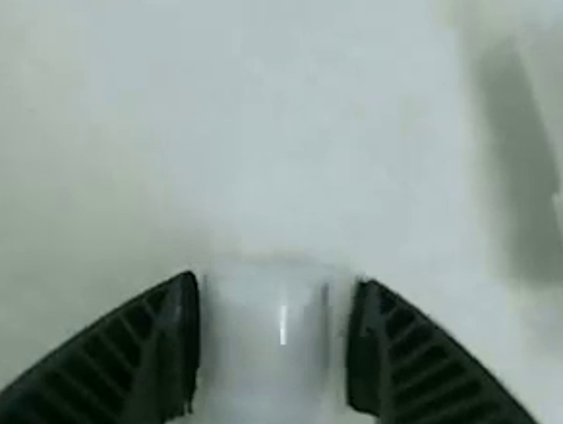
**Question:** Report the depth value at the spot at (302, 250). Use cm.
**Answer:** About 13 centimeters.

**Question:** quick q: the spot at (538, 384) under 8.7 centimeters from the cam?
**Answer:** no

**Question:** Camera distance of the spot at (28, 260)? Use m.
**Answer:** Around 0.14 meters.

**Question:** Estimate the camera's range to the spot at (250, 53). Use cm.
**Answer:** Close to 13 centimeters.

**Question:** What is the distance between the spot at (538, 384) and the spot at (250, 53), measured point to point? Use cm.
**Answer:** Just about 7 centimeters.

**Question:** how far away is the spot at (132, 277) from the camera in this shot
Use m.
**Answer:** 0.13 meters from the camera.

